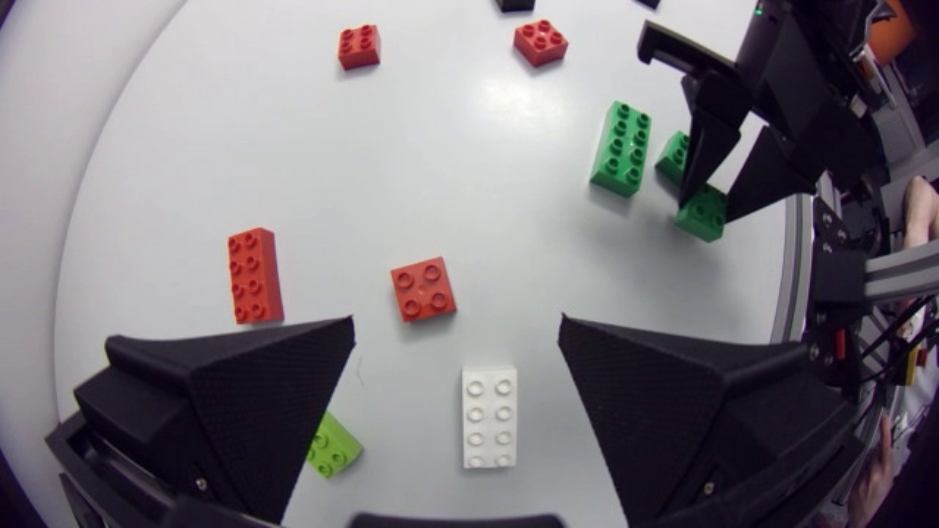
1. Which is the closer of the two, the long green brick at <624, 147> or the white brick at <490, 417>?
white brick
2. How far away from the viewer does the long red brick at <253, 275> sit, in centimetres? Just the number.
19.3
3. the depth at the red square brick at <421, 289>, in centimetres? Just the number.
18.6
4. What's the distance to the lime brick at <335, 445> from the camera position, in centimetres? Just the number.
16.9
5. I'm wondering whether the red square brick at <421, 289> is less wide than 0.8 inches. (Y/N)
N
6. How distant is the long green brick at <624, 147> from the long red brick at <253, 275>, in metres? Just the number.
0.263
